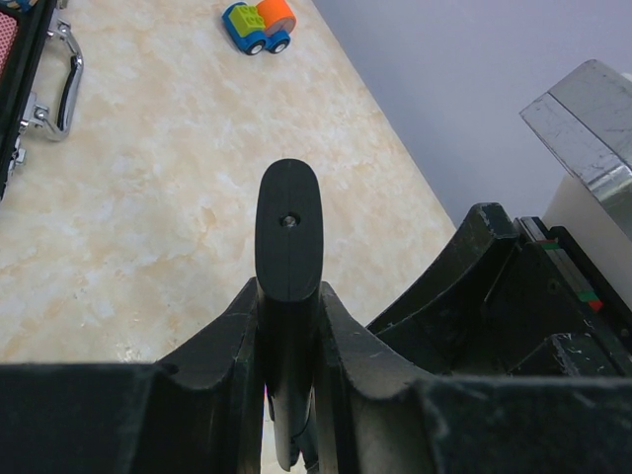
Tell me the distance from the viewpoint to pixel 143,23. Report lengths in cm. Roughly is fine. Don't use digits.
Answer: forty-five centimetres
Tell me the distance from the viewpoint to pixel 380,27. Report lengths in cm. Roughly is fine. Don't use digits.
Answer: seventy-four centimetres
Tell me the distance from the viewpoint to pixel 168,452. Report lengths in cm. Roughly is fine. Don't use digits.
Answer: four centimetres
